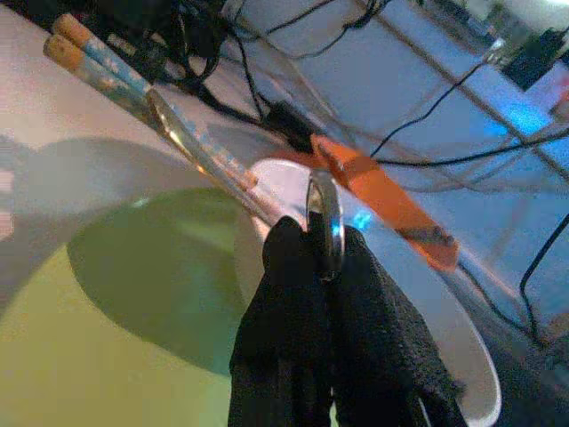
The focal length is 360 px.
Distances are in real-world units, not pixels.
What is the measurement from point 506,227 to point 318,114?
319 mm

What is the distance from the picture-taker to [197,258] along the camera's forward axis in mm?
203

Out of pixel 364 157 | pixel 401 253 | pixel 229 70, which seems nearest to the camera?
pixel 401 253

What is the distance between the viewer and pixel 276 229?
0.09m

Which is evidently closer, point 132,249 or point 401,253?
point 132,249

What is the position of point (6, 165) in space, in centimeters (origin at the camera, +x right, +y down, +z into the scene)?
(-14.3, -2.4, 18.2)

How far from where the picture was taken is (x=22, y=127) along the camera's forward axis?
209 mm

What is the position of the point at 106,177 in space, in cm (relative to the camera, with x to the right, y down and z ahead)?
(-11.1, -2.2, 22.0)

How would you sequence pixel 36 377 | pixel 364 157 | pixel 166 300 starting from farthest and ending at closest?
1. pixel 364 157
2. pixel 166 300
3. pixel 36 377

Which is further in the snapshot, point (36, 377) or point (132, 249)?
point (132, 249)

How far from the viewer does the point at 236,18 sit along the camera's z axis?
1.789 ft

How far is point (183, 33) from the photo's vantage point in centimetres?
42.1

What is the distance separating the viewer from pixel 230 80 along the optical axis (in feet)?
1.77

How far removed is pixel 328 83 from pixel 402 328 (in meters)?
0.53

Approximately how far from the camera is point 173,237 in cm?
20.2

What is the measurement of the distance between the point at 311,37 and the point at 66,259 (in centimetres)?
48.9

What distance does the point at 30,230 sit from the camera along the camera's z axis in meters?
0.16

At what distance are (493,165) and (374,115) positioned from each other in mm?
178

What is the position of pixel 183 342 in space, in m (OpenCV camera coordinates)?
(-0.047, 0.058, 0.162)

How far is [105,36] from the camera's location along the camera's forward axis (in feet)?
1.06

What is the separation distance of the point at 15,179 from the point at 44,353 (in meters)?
0.10

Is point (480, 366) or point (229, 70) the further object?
point (229, 70)

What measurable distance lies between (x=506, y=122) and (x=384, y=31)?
8.01 inches
